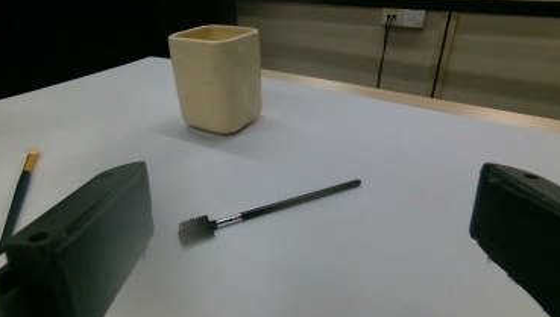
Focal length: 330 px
Compared with point [94, 257], point [220, 202] is farther from the lens by 9 in.
The range from the camera to point [453, 235] is 10 in.
The distance between the lens and point [220, 232] is 10 in.
Of the two, point [0, 141] and point [453, 251], the farther is point [0, 141].
Point [336, 122] is at a depth of 16 in.
